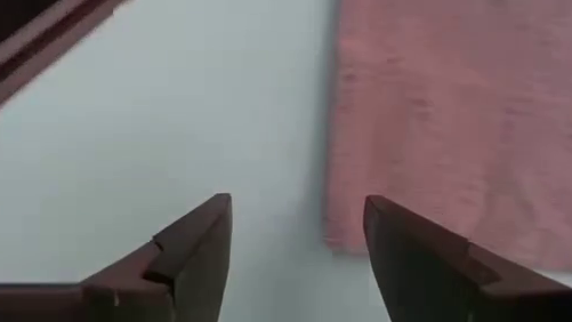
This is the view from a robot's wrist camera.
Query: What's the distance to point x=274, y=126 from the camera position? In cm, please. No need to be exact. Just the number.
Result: 15
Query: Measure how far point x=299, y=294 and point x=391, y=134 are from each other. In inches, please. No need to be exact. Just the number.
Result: 3
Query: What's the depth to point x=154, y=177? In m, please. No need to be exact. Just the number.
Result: 0.14
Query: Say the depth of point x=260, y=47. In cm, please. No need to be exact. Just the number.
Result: 16
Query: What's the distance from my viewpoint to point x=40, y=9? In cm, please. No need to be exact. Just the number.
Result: 15
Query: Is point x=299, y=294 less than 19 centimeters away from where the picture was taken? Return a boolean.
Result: True
